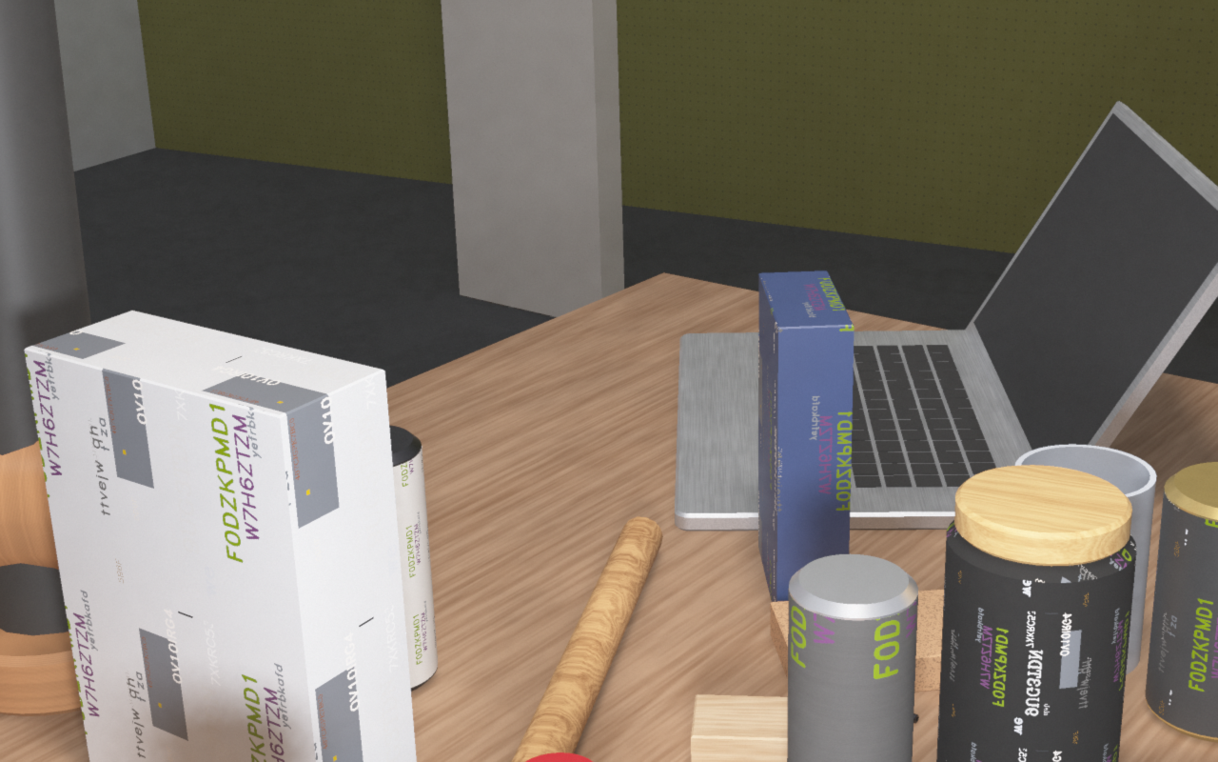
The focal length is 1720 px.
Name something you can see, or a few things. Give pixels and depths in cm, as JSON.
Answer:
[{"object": "laptop", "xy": [998, 374], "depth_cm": 123.9}, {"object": "jar", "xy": [1035, 618], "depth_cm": 71.1}]

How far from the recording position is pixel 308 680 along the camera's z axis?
712mm

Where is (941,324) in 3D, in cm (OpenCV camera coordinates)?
(65.5, -11.2, 339.0)

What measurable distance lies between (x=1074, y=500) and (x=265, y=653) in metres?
0.348

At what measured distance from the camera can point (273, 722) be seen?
0.734 m

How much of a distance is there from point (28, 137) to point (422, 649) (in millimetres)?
319

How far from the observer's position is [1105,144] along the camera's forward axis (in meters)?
1.269

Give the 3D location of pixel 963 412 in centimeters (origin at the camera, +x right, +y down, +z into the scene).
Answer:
(24.6, 2.2, 119.5)

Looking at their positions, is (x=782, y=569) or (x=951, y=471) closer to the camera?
(x=782, y=569)

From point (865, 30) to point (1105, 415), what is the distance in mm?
2926

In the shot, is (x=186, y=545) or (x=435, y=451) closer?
(x=186, y=545)

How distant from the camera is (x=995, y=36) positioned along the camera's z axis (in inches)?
145.15

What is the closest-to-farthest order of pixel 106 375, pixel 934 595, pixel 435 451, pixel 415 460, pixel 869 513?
pixel 106 375, pixel 415 460, pixel 934 595, pixel 869 513, pixel 435 451

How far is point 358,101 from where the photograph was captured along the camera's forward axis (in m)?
4.637

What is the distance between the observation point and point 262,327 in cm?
350.0

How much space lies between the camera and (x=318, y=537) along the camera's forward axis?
701 millimetres

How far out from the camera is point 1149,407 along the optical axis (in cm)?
122.9

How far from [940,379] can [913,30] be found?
266.5 cm
